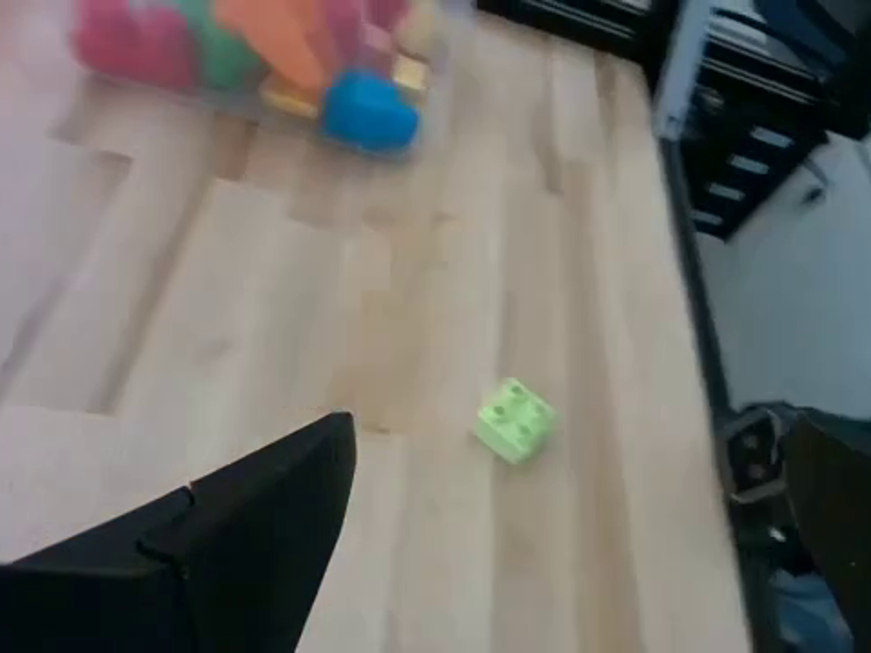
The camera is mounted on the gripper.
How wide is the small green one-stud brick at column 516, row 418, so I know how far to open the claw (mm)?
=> About 34 millimetres
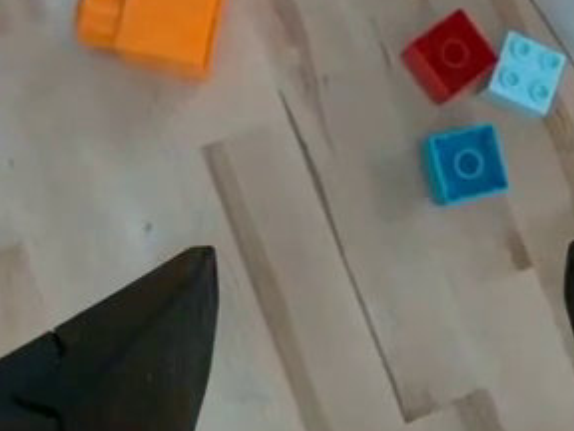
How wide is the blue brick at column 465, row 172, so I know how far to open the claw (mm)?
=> About 36 millimetres
